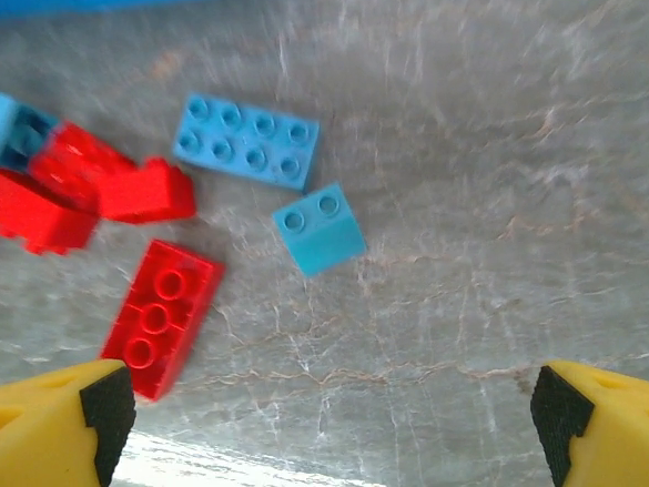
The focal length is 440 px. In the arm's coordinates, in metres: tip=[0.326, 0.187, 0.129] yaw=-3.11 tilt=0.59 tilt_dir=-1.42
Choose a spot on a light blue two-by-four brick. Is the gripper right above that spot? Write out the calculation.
Light blue two-by-four brick: at (9, 131)
Spot straight below the gripper: (349, 321)
Offset right in the image ≈ -0.153 m
Offset up in the image ≈ 0.086 m
Image right, in the arm's axes = (cos(yaw), sin(yaw)) = (cos(-3.11), sin(-3.11)) = (-1.000, -0.032)
Image up, in the arm's axes = (-sin(yaw), cos(yaw)) = (0.032, -1.000)
Move = offset right × image right + offset up × image up = -0.153 × (-1.000, -0.032) + 0.086 × (0.032, -1.000) = (0.156, -0.081) m
New position = tip + move = (0.326, 0.187) + (0.156, -0.081) = (0.482, 0.106) m
Length of the move = √(0.156² + (-0.081)²) = 0.176 m
Lined up (within 0.02 m)? 0.176 ≥ 0.02, so no
